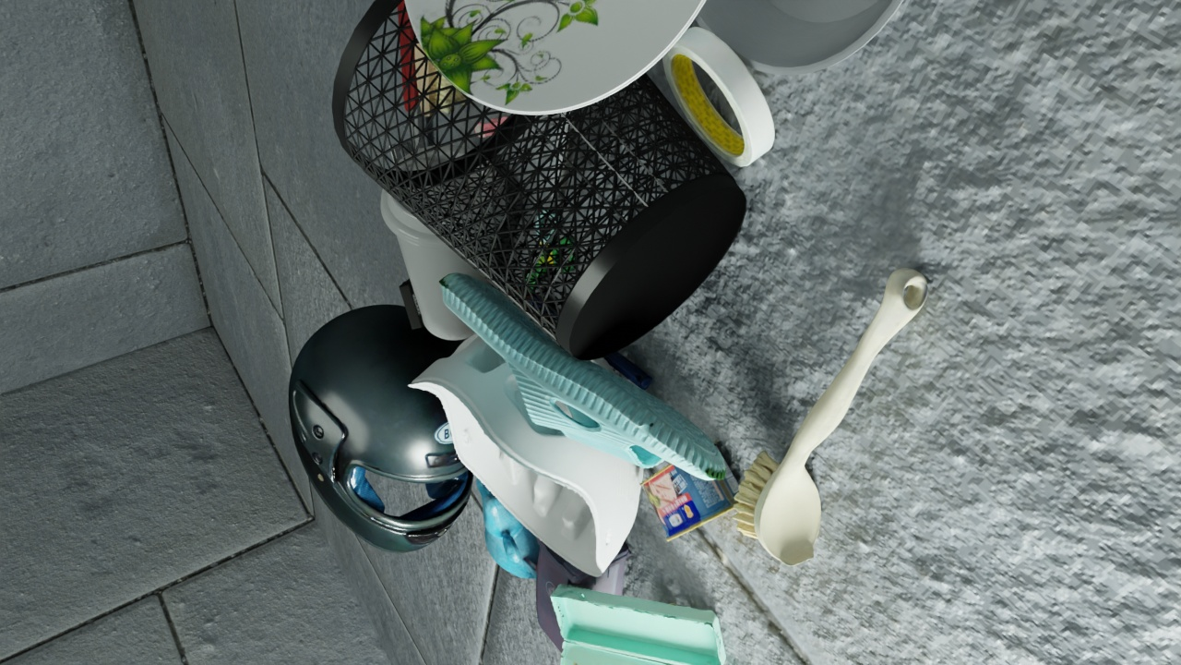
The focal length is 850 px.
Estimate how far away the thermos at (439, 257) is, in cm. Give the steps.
Edges: (385, 190), (441, 339)
Real size parallel to the image plane ~ 17.9 cm
Apparent size = sqrt((441 - 385)**2 + (339 - 190)**2) = 159 px
Depth = focal length * real size / apparent size = 850 * 17.9 / 159 = 95.7 cm
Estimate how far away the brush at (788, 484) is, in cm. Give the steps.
Edges: (898, 269), (772, 558)
Real size parallel to the image plane ~ 21.7 cm
Apparent size = sqrt((898 - 772)**2 + (558 - 269)**2) = 315 px
Depth = focal length * real size / apparent size = 850 * 21.7 / 315 = 58.6 cm
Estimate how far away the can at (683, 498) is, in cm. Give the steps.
Edges: (654, 510), (731, 473)
Real size parallel to the image plane ~ 7.6 cm
Apparent size = sqrt((731 - 654)**2 + (510 - 473)**2) = 85 px
Depth = focal length * real size / apparent size = 850 * 7.6 / 85 = 76.0 cm
